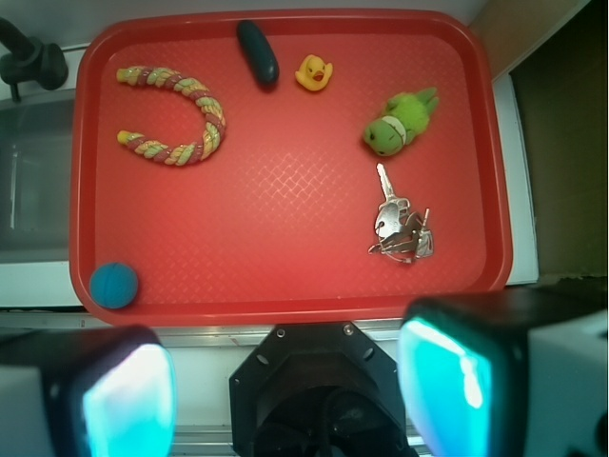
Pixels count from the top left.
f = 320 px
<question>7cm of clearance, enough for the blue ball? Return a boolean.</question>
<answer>true</answer>
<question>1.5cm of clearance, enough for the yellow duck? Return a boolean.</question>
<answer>false</answer>
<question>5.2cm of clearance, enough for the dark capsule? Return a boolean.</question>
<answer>true</answer>
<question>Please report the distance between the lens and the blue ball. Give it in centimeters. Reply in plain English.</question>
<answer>From the look of it, the blue ball is 27.2cm from the camera.</answer>
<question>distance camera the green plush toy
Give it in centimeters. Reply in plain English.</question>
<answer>The distance between the camera and the green plush toy comes out to 27.5cm.</answer>
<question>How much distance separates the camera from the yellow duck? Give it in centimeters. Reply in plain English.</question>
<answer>In camera coordinates, the yellow duck has a depth of 29.3cm.</answer>
